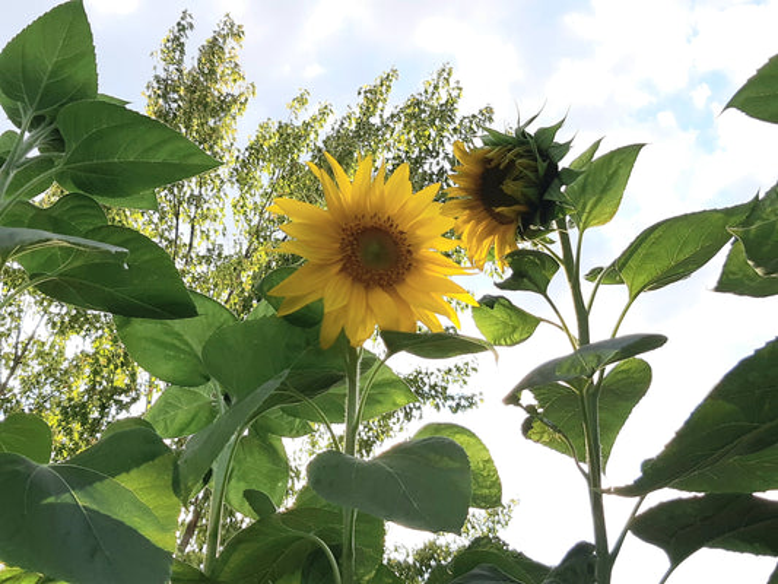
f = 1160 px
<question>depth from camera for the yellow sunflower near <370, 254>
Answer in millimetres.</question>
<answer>I'd say 1097mm.</answer>
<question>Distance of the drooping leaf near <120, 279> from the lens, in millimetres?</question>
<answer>Looks like 1079mm.</answer>
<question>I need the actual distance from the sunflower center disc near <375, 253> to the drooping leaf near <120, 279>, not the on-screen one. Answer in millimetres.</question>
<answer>Around 240mm.</answer>
